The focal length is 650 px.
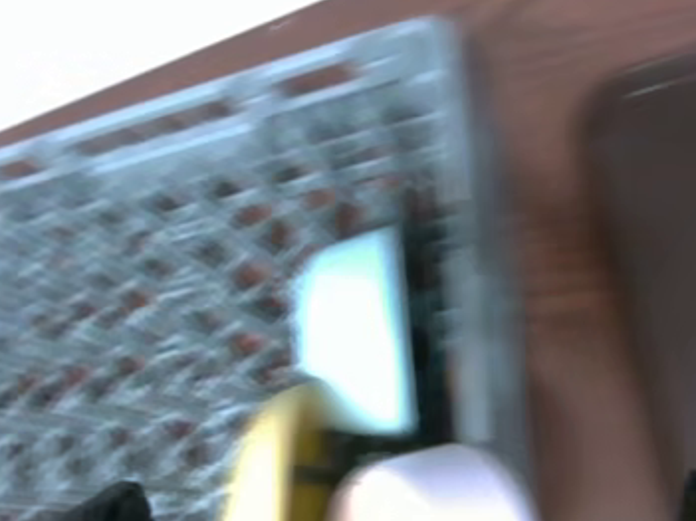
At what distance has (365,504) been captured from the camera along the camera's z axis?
0.905ft

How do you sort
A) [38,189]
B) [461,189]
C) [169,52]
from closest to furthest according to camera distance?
[461,189], [38,189], [169,52]

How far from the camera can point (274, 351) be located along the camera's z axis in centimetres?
46.3

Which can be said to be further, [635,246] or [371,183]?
[371,183]

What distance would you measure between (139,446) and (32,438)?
0.110 m

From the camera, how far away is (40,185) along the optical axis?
0.582m

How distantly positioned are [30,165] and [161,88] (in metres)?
0.155

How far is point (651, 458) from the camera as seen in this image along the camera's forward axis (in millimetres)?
344

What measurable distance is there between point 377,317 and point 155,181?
0.325 meters

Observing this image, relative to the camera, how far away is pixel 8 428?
54.2 cm

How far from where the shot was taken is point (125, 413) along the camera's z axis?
0.499 metres

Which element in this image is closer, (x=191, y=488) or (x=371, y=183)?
(x=191, y=488)

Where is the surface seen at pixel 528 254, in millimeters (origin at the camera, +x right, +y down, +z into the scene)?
(121, -4, 424)

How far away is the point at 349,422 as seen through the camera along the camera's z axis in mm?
316

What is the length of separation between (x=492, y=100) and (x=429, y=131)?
0.056 meters

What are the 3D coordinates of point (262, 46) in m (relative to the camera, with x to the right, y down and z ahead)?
(-0.078, -0.200, 0.617)

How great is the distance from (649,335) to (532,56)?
0.767 feet

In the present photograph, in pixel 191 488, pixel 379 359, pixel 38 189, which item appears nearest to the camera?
pixel 379 359

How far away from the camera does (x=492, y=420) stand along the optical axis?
32.1cm

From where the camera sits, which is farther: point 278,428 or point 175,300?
point 175,300

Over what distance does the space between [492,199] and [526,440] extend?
15.5 centimetres

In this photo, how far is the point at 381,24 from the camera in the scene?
563 millimetres

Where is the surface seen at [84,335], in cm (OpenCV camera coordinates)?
(-21.5, 6.2, 54.4)
